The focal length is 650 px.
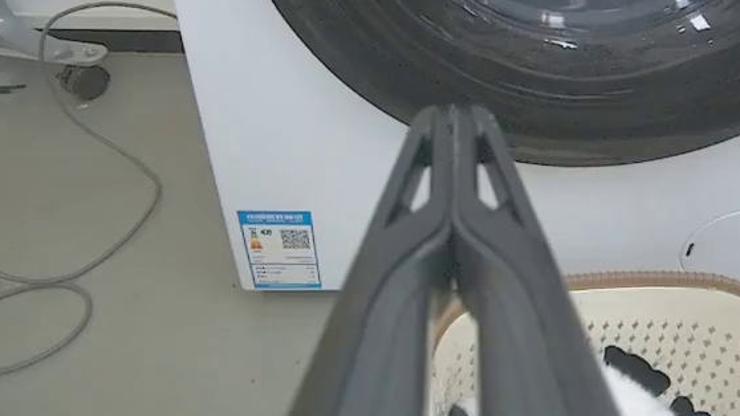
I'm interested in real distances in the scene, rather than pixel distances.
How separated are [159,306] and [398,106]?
40.1 cm

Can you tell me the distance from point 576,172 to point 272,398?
1.163 feet

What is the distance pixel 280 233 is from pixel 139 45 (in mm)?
657

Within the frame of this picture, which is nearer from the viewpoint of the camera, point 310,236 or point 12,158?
point 310,236

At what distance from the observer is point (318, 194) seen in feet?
2.019

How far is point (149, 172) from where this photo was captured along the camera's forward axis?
928 millimetres

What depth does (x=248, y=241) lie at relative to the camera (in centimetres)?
66.8

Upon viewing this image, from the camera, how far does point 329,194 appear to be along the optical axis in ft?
2.015

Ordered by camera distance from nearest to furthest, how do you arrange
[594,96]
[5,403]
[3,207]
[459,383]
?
[594,96] < [459,383] < [5,403] < [3,207]

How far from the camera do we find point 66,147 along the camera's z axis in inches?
38.71

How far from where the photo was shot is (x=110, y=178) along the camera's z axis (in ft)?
3.039

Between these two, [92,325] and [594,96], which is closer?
[594,96]

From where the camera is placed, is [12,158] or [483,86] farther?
[12,158]

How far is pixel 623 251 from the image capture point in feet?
2.082

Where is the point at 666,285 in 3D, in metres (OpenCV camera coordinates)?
(0.244, 0.067, 0.530)

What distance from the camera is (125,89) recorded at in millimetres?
1083

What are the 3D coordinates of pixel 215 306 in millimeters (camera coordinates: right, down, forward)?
(-163, 102, 754)

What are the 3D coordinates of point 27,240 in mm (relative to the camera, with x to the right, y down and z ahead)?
(-407, 34, 854)

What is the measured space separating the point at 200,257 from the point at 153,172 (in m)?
0.186

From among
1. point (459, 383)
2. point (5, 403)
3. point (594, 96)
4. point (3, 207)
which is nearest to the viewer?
point (594, 96)

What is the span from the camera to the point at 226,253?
80.6cm

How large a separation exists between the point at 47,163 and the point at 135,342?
0.364 m

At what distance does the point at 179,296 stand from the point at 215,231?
96 mm
